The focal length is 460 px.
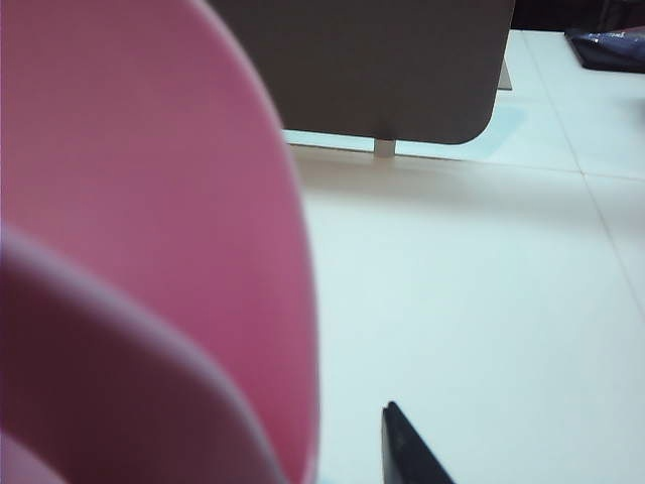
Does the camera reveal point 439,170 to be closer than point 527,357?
No

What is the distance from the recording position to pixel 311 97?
48.0 cm

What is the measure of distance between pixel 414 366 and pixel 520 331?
77mm

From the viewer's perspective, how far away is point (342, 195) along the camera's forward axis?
439 mm

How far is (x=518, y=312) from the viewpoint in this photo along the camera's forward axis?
306 millimetres

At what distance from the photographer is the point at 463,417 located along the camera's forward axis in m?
0.24

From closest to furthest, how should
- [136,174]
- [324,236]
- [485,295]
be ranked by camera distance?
[136,174]
[485,295]
[324,236]

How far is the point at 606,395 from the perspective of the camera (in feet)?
0.83

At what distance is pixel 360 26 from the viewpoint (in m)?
0.43

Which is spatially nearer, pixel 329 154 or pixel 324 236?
pixel 324 236

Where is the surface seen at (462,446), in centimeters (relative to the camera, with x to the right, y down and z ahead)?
(6.6, 10.2, 22.9)

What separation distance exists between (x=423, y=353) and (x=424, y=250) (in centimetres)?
10.7

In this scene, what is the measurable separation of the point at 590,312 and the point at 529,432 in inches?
4.47

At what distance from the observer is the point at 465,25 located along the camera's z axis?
1.343ft

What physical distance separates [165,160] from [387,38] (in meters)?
0.39

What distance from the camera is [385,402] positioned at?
249mm

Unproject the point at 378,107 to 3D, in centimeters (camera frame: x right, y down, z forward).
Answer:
(5.2, -13.7, 47.2)

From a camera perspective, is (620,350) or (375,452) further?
(620,350)

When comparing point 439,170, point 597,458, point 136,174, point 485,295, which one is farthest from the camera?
point 439,170

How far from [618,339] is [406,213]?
0.19m

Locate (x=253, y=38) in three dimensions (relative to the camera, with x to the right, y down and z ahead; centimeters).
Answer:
(-7.4, -19.9, 45.5)

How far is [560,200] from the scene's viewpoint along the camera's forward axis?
16.87 inches

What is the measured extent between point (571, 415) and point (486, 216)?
0.652 ft
